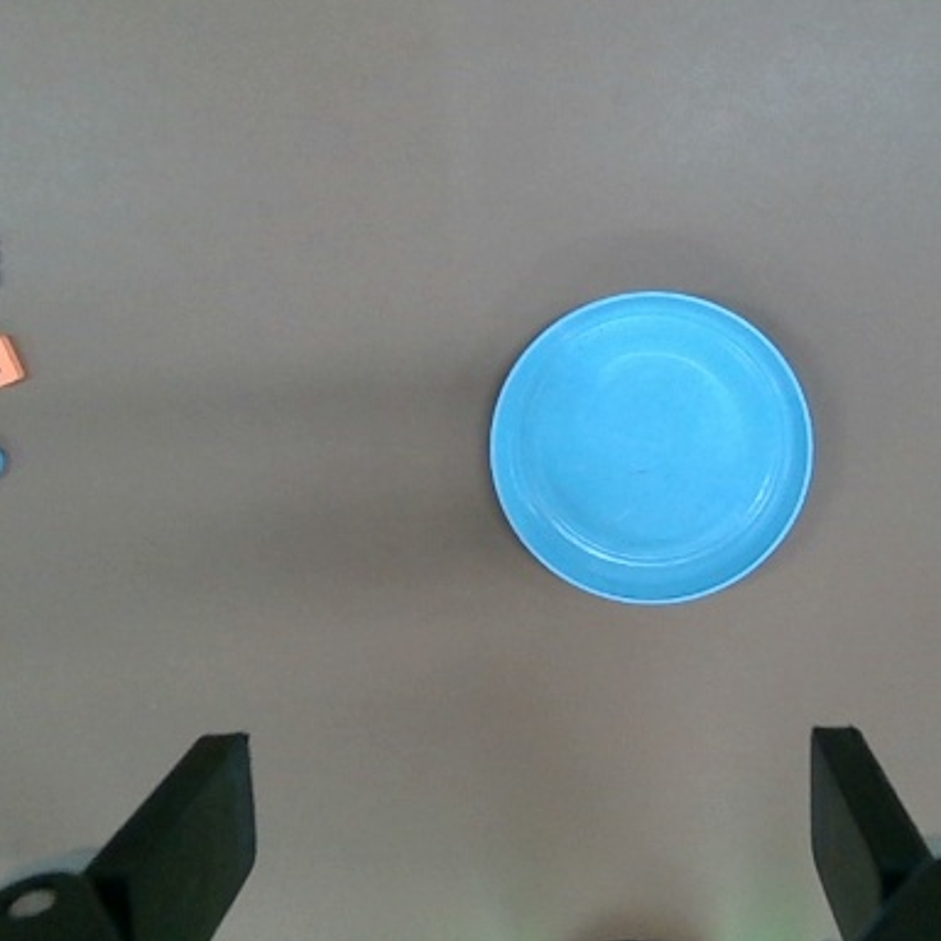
the blue plate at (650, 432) forward separation from fingertips along the gripper's axis	436 mm
end effector lateral offset to the blue plate	51 mm to the right
